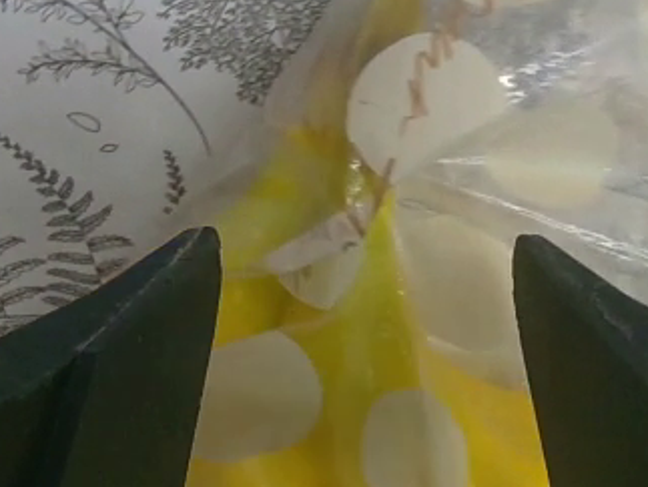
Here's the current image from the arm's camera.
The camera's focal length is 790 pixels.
Give me the range from the camera to the surface at <75, 57>.
a) 21 cm
b) 13 cm
c) 5 cm
d) 8 cm
Answer: a) 21 cm
Give me the range from the camera to the surface at <368, 353>.
a) 38 cm
b) 25 cm
c) 16 cm
Answer: c) 16 cm
Give me the range from the camera to the surface at <195, 375>.
a) 3 cm
b) 7 cm
c) 14 cm
Answer: c) 14 cm
